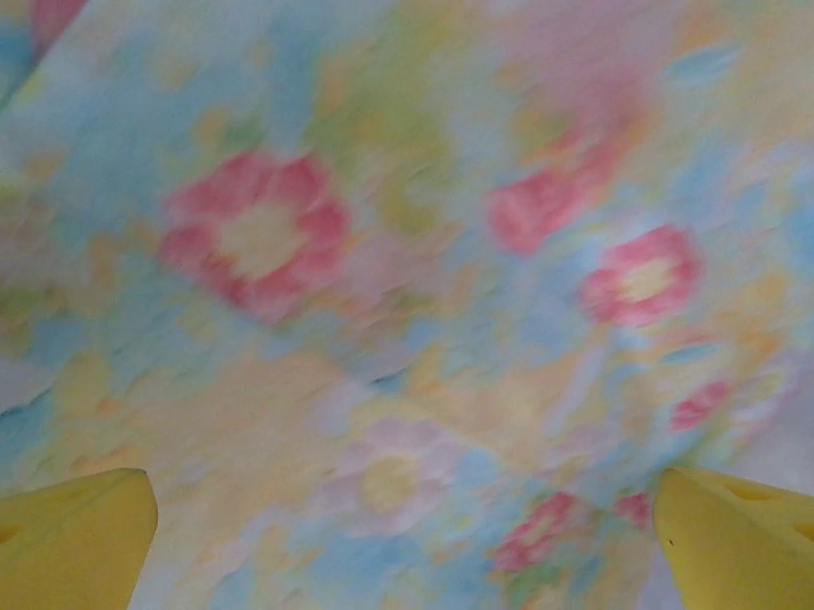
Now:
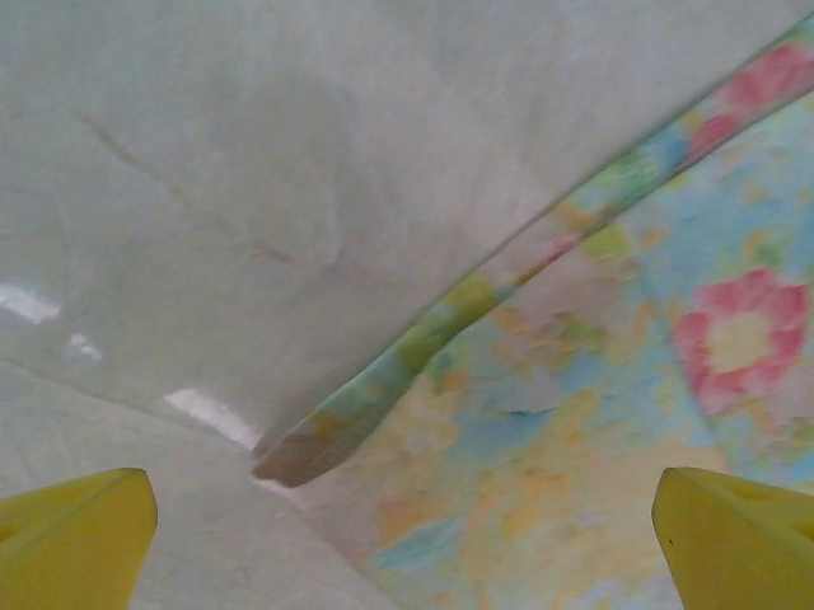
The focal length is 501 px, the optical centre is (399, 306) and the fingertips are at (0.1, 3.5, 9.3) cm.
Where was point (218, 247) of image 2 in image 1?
out of view
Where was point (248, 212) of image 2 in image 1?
out of view
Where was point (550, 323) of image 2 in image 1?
out of view
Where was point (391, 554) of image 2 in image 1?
out of view
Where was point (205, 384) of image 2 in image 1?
out of view
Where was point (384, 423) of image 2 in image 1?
out of view
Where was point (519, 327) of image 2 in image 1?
out of view
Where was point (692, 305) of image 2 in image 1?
[168, 221]
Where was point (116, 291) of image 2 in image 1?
out of view
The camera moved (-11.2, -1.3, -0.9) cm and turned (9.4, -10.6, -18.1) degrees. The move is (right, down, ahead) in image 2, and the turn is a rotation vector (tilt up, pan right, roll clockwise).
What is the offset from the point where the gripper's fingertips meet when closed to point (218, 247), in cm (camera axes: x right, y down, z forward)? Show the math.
Same point in image 1: out of view, so can't triangulate
Estimated depth: about 11.1 cm
Right of the camera = (x - centre x) * depth / focal length = (218 - 399) * 11.1 / 501 = -4.0 cm
Down from the camera = (y - centre y) * depth / focal length = (247 - 306) * 11.1 / 501 = -1.3 cm
Offset = (right, down, depth) - fingertips = (-4.0, -1.3, 11.1) - (0.1, 3.5, 9.3) = (-4.1, -4.8, 1.8) cm
Would closing now pinch that exact spot? no
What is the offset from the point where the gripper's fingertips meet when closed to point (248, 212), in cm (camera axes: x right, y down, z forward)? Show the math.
Same point in image 1: out of view, so can't triangulate
Estimated depth: about 11.0 cm
Right of the camera = (x - centre x) * depth / focal length = (248 - 399) * 11.0 / 501 = -3.3 cm
Down from the camera = (y - centre y) * depth / focal length = (212 - 306) * 11.0 / 501 = -2.1 cm
Offset = (right, down, depth) - fingertips = (-3.3, -2.1, 11.0) - (0.1, 3.5, 9.3) = (-3.4, -5.6, 1.7) cm
Would closing now pinch that exact spot? no
